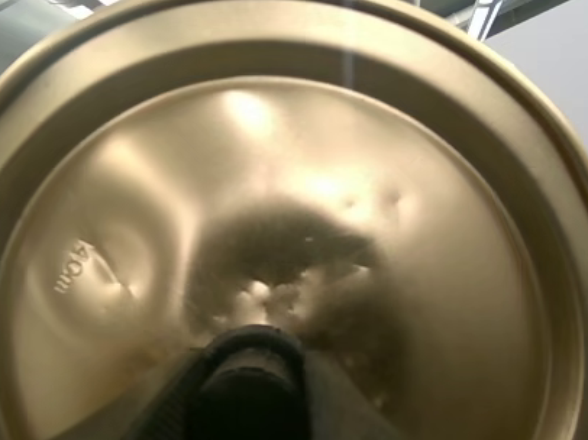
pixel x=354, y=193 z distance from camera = 0.133 m
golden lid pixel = x=319, y=151
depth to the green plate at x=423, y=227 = not in frame
